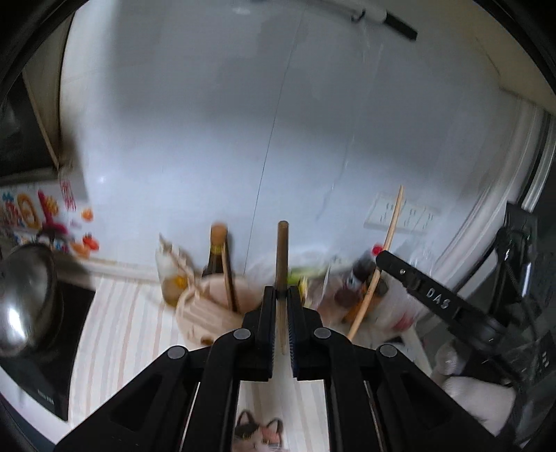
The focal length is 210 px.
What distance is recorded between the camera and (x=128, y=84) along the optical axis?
8.23 inches

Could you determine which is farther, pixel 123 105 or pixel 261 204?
pixel 261 204

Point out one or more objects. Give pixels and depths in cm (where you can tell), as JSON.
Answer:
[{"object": "dark bottle", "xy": [217, 254], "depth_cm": 40.2}, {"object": "pale round utensil holder", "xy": [209, 306], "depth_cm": 29.7}, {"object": "metal pot", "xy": [24, 299]}, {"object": "dark wooden chopstick", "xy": [282, 254], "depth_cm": 14.0}, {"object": "striped mat", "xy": [118, 330], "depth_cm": 36.5}]

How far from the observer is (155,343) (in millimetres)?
381

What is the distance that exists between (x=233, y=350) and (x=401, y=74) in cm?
44.8

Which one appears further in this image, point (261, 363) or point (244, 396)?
point (244, 396)

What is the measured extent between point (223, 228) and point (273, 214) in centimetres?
10.7

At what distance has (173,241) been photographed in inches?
17.34

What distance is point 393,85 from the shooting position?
0.269 m

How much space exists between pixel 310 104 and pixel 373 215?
29.5 cm

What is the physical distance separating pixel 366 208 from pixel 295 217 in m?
0.165

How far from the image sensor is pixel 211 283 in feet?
1.083

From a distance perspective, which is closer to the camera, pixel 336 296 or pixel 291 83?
pixel 291 83

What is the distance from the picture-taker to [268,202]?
41.4 centimetres

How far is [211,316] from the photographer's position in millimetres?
285

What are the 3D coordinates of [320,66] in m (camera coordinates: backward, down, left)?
(-0.250, -0.263, -0.064)

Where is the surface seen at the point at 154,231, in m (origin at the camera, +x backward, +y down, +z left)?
(-0.414, -0.012, 0.277)

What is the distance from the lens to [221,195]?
1.268 ft
